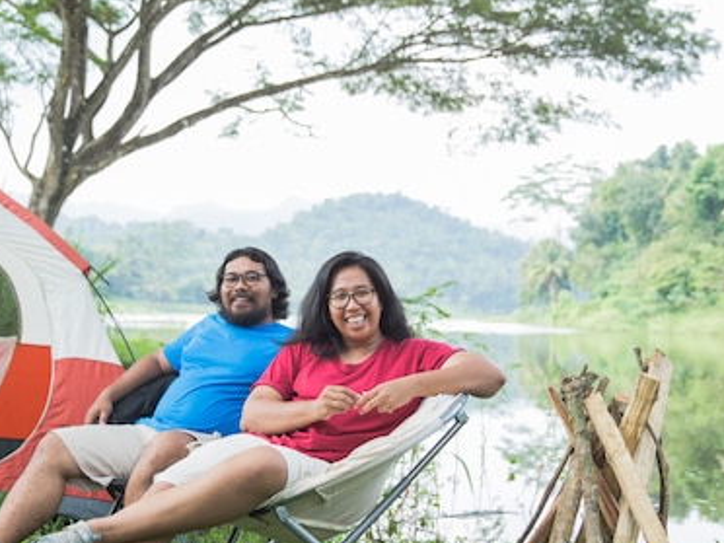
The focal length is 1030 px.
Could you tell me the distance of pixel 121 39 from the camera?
25.7 ft

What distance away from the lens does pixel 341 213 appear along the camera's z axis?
3315 cm

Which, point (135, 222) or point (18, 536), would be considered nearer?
point (18, 536)

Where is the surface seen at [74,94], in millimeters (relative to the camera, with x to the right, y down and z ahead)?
(-1905, -1173, 6852)

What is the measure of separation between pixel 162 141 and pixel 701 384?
24.1 feet

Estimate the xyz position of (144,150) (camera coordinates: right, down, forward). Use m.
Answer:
(-1.59, -0.88, 7.54)

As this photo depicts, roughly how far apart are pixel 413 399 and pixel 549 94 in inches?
239

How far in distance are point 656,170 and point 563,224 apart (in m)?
4.11

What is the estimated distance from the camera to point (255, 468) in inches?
79.9

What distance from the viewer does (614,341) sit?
23.0 meters

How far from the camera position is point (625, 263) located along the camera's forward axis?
31185mm

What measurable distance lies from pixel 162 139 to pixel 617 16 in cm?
336

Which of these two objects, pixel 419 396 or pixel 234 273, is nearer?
pixel 419 396

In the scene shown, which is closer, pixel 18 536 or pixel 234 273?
pixel 18 536

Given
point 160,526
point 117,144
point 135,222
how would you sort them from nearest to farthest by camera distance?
point 160,526 < point 117,144 < point 135,222

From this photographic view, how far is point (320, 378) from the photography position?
2428mm

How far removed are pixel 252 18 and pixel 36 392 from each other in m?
4.40

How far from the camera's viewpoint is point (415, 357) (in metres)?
2.41

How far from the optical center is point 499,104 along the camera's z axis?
26.5 feet

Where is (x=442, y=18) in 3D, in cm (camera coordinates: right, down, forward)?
(59, -184, 756)

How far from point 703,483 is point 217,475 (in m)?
4.42

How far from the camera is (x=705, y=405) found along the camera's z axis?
9.51 metres

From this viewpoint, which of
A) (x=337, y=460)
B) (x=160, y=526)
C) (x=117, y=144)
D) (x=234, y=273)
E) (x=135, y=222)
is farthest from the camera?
(x=135, y=222)
